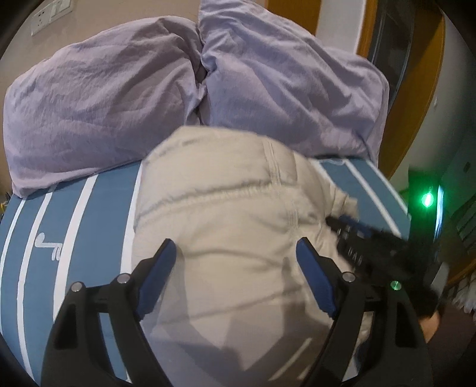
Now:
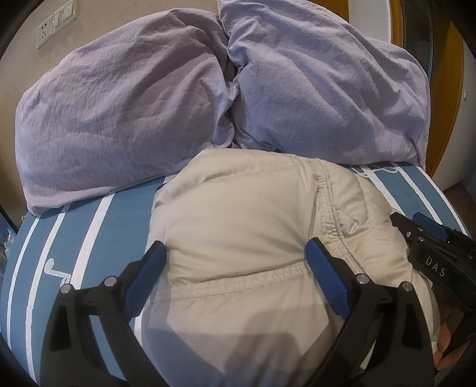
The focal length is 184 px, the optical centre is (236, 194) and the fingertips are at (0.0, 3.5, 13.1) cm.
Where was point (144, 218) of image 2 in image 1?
[125, 193]
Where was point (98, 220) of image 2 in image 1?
[85, 196]
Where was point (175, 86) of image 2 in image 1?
[156, 86]
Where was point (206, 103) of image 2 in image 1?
[179, 101]
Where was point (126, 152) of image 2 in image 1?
[113, 138]
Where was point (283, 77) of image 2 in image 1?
[242, 83]
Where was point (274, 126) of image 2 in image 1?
[231, 121]
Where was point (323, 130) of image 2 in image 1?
[272, 126]
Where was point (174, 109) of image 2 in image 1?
[153, 105]
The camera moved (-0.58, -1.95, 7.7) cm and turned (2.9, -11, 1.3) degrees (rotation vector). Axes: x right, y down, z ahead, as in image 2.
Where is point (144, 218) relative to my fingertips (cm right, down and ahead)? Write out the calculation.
In image 1: (125, 193)
Lens distortion: too large to triangulate
Estimated depth ≈ 25.1 cm
Right of the camera ≈ -14.0 cm
Down from the camera ≈ 3.7 cm
From the fingertips = (right, down, depth) − fingertips = (-14.0, 3.7, 25.1) − (0.0, 3.5, 13.1) = (-14.0, 0.2, 12.0) cm
Is that point where the fingertips would close? no
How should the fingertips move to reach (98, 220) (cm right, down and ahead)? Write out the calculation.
In image 1: (85, 196)
Lens distortion: too large to triangulate
Estimated depth ≈ 24.7 cm
Right of the camera ≈ -23.7 cm
Down from the camera ≈ 4.5 cm
From the fingertips = (right, down, depth) − fingertips = (-23.7, 4.5, 24.7) − (0.0, 3.5, 13.1) = (-23.7, 1.0, 11.6) cm
Is that point where the fingertips would close? no
